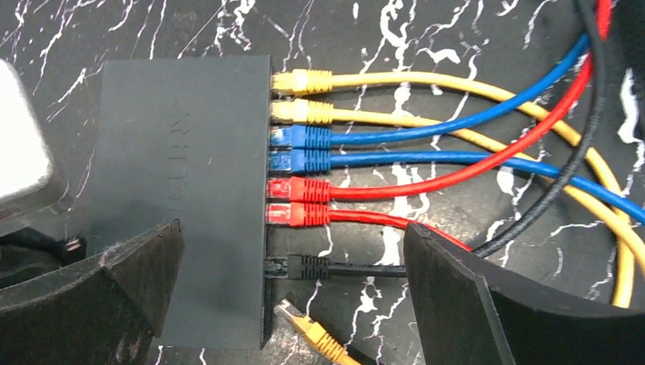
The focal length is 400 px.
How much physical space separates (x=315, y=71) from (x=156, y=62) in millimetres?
91

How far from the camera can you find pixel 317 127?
23.3 centimetres

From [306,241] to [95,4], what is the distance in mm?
213

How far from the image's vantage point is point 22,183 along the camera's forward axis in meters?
0.092

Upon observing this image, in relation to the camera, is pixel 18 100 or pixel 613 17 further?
pixel 613 17

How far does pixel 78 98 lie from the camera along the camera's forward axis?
0.820 feet

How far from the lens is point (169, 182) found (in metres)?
0.212

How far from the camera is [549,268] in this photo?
0.217m

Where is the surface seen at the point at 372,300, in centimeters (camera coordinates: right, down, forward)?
(2.8, 6.6, 22.0)

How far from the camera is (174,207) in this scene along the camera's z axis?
21.0cm

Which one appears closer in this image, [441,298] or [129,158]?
[441,298]

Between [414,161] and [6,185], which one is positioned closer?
[6,185]

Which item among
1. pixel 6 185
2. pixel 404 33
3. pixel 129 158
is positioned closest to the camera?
pixel 6 185

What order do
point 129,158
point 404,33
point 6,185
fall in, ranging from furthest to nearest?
point 404,33
point 129,158
point 6,185

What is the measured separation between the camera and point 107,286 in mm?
92

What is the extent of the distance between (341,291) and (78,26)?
243 millimetres

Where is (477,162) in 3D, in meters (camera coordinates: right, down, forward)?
(0.085, -0.011, 0.220)

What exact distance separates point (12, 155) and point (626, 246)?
0.245 meters

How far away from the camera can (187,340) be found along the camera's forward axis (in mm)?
199

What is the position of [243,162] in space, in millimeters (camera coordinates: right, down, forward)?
(-43, -10, 211)

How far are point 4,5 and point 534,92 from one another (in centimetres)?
34.7

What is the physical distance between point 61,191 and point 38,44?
0.216 metres

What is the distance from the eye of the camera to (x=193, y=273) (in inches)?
8.05
